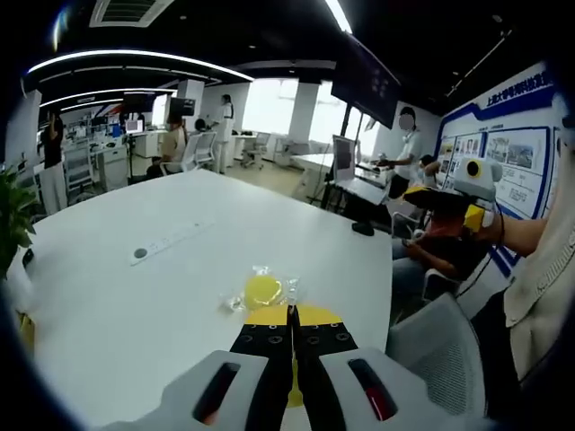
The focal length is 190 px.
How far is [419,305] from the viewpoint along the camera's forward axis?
0.948 m

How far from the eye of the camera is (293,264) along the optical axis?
49.5 cm

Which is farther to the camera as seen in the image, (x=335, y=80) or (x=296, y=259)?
(x=335, y=80)

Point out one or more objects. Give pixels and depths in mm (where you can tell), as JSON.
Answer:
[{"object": "plastic-wrapped yellow silicone block", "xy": [263, 290], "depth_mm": 350}, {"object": "white table", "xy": [108, 296]}]

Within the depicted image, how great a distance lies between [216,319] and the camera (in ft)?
0.977

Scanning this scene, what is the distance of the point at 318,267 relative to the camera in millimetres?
502

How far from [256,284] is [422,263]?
1040 millimetres

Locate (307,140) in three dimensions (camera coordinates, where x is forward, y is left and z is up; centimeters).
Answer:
(475.2, -43.0, 199.2)

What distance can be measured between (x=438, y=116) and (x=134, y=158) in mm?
8389

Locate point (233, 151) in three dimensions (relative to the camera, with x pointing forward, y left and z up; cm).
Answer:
(427.0, 140.8, 156.1)

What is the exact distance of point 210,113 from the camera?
18.644 ft

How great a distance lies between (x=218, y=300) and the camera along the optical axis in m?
0.340

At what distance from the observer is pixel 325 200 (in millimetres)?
1138

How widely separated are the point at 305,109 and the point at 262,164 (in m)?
1.919

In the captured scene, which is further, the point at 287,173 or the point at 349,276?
the point at 287,173

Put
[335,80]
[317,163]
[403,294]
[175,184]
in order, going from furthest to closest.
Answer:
[317,163] > [403,294] > [175,184] > [335,80]

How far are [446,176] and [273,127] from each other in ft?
14.742

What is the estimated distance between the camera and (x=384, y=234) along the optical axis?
765mm
